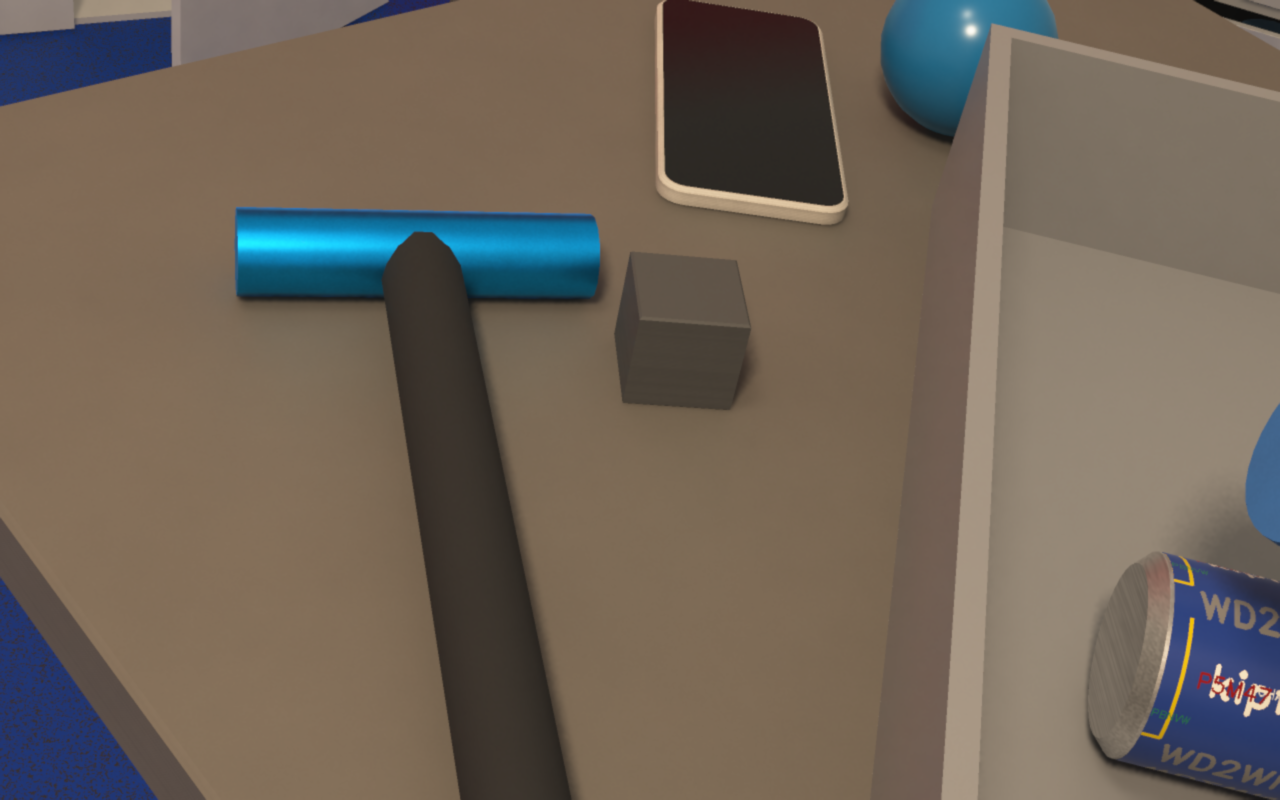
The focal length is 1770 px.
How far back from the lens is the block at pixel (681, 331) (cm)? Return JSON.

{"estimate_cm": 51.4}

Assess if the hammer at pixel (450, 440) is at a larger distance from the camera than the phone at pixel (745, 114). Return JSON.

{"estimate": false}

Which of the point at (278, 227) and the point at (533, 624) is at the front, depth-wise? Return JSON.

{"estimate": "point at (533, 624)"}

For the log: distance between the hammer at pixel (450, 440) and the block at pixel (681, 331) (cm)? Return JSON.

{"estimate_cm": 8.3}

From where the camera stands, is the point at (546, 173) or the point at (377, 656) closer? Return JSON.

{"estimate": "point at (377, 656)"}

